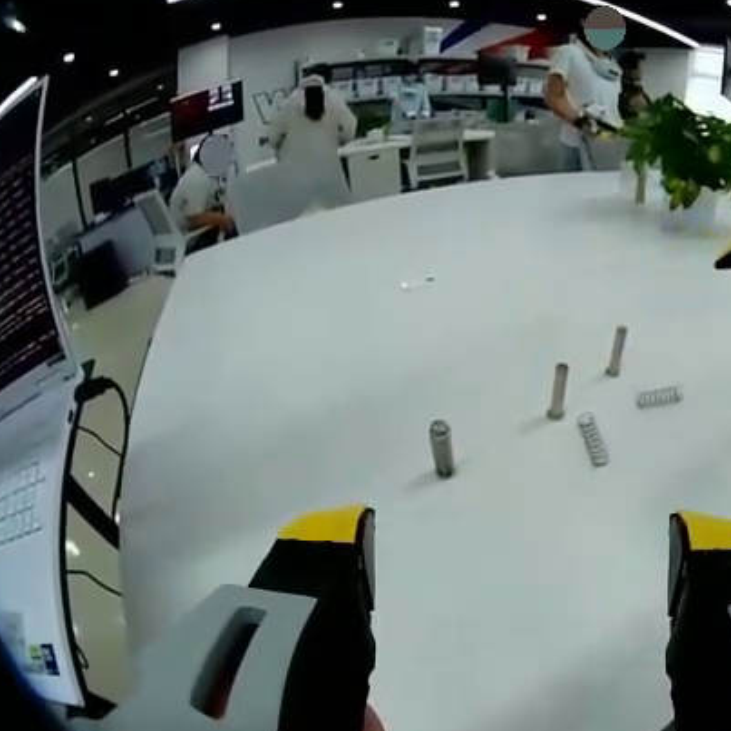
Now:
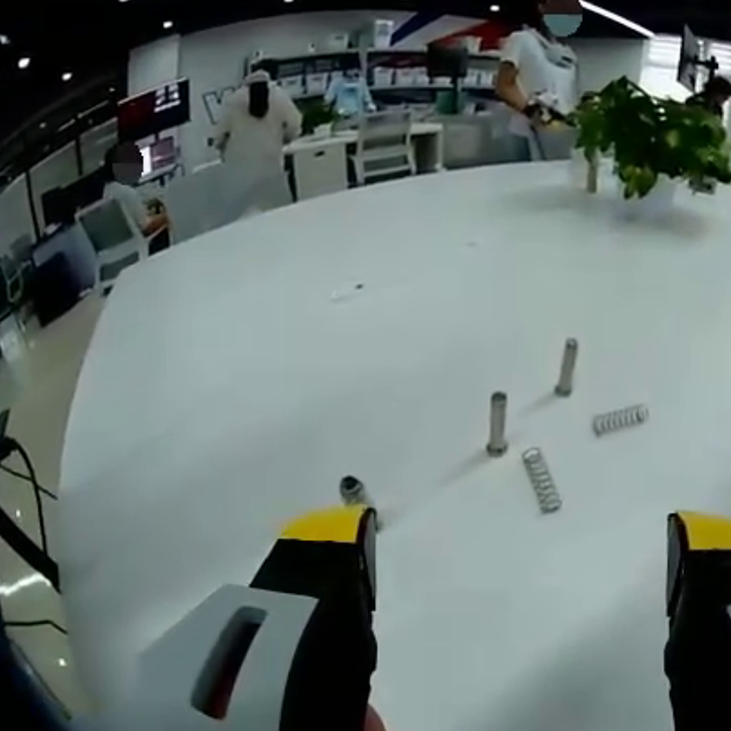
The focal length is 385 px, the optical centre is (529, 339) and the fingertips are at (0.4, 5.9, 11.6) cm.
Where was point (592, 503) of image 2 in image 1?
[636, 464]
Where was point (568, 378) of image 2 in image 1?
[617, 360]
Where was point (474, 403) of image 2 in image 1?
[536, 377]
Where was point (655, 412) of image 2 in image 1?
[691, 393]
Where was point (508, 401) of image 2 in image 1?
[569, 373]
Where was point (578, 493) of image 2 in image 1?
[625, 455]
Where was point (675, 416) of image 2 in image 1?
[709, 398]
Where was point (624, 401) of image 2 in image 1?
[665, 382]
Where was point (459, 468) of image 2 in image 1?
[524, 427]
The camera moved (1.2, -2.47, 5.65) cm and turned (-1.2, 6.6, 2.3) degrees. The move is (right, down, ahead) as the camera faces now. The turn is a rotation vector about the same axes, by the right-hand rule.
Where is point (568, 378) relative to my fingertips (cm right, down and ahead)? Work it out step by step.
In image 1: (617, 360)
Lens distortion: small
Corrected for the turn = (617, 360) rotated by (1.2, -6.6, -2.3) degrees = (572, 349)
Disparity in y = 349 - 378 = -29 px
Pixels from centre = 349 - 339 = 10 px
Depth = (focal length * move down - pixels from centre * move ahead) / disparity = (385 * (-2.47) - 10 * 5.65) / (-29) = (-950.95 - 56.5) / (-29) = -1007.45 / (-29) = 34.7 cm
Right of the camera = (x - centre x) * depth / focal length = (568 - 529) * 34.7 / 385 = 3.5 cm
Down from the camera = (y - centre y) * depth / focal length = (378 - 339) * 34.7 / 385 = 3.5 cm
From the fingertips = (right, down, depth) - fingertips = (3.5, 3.5, 34.7) - (0.4, 5.9, 11.6) = (3.1, -2.4, 23.1) cm
Would closing now pinch that exact spot? no
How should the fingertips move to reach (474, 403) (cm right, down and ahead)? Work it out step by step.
In image 1: (536, 377)
Lens distortion: small
Corrected for the turn = (536, 377) rotated by (1.2, -6.6, -2.3) degrees = (493, 370)
Disparity in y = 370 - 403 = -33 px
Pixels from centre = 370 - 339 = 31 px
Depth = (focal length * move down - pixels from centre * move ahead) / disparity = (385 * (-2.47) - 31 * 5.65) / (-33) = (-950.95 - 175.15) / (-33) = -1126.1 / (-33) = 34.1 cm
Right of the camera: about -5.0 cm
Down from the camera: about 5.8 cm
From the fingertips = (right, down, depth) - fingertips = (-5.0, 5.8, 34.1) - (0.4, 5.9, 11.6) = (-5.4, -0.1, 22.5) cm
Would closing now pinch that exact spot? no
